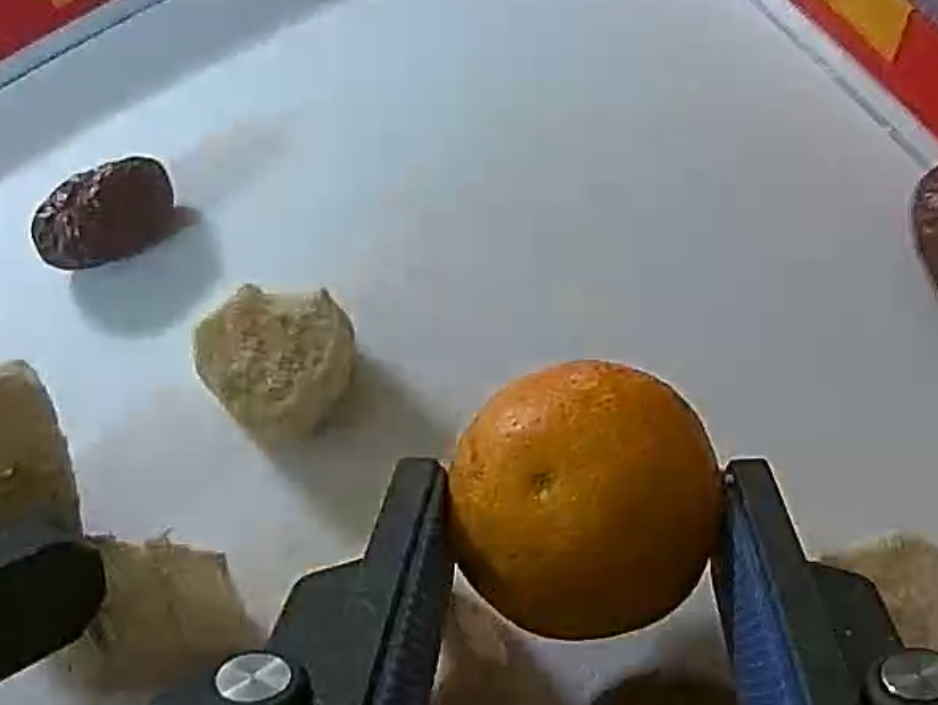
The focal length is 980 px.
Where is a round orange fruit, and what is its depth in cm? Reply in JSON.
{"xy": [584, 497], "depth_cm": 10.5}
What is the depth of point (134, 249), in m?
0.182
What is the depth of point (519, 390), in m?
0.116
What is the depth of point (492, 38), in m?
0.206
